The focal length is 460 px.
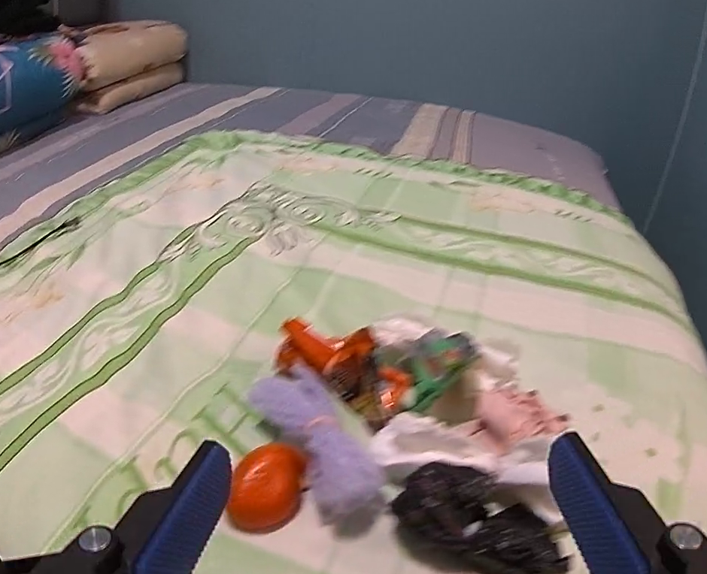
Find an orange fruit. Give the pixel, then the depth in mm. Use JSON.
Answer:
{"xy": [266, 487], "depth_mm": 273}

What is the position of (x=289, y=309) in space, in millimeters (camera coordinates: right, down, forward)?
(-68, 24, 483)

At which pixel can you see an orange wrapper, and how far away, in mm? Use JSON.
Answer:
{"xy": [318, 348], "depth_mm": 373}

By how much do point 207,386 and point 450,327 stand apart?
0.813 feet

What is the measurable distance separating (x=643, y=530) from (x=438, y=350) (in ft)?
0.952

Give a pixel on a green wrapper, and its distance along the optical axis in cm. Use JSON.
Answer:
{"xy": [437, 371], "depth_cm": 34.8}

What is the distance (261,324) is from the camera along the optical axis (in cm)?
46.3

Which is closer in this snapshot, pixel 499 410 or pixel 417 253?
pixel 499 410

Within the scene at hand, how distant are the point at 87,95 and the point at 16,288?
1.251m

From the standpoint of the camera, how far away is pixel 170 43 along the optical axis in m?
1.651

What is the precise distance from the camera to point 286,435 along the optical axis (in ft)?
1.104

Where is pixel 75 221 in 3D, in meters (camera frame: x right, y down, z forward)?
(-0.430, -0.108, 0.618)

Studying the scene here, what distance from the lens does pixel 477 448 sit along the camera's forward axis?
0.959 ft

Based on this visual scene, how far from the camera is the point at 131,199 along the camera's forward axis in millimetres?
684

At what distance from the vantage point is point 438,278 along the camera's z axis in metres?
0.546

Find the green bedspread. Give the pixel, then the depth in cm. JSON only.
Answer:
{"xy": [103, 291], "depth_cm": 49.0}

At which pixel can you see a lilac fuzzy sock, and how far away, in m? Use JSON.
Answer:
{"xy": [320, 442], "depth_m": 0.282}

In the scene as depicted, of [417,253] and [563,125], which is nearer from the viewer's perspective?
[417,253]

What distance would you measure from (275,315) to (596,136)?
5.057 feet

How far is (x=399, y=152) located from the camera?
3.557ft

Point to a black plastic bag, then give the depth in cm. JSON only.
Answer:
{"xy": [471, 521], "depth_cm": 23.6}

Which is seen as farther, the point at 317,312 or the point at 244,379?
the point at 317,312

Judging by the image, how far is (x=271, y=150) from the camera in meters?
0.897
